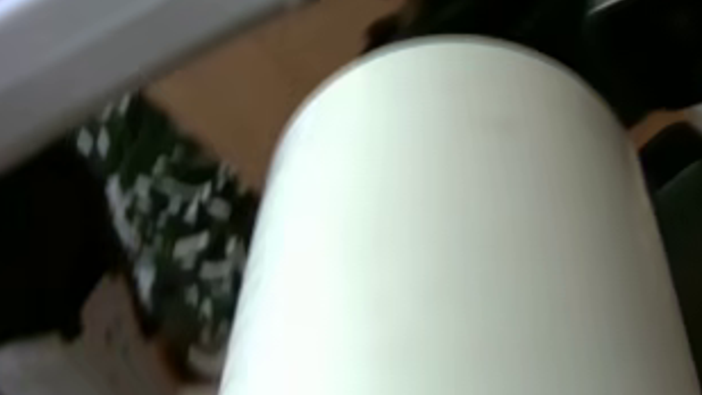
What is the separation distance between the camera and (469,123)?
0.319 ft

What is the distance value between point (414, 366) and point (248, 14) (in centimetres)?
20.9

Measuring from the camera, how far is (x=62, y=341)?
35.2cm

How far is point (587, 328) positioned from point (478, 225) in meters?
0.017

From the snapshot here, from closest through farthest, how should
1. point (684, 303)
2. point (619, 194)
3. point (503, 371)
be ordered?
1. point (503, 371)
2. point (619, 194)
3. point (684, 303)

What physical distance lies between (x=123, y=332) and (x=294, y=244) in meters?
0.311

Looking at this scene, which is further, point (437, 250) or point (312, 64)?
point (312, 64)

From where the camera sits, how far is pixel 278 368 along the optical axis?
3.24 inches

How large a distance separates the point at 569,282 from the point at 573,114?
0.105 ft

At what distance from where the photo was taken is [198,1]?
0.262 m

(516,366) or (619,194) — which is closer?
(516,366)

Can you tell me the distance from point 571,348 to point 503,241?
0.049 ft

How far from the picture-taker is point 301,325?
84 millimetres

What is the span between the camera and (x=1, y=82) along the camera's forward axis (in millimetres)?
287

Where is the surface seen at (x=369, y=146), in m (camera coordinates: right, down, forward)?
(0.003, -0.007, 0.099)

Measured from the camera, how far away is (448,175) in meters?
0.091

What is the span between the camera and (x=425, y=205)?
3.49 inches

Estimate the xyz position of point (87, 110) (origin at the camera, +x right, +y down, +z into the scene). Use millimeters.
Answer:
(-97, -33, 292)

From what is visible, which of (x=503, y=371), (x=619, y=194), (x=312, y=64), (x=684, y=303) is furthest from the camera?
(x=312, y=64)

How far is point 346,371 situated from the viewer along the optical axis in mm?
76

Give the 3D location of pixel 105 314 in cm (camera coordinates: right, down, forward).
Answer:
(-11.5, 5.6, 37.2)
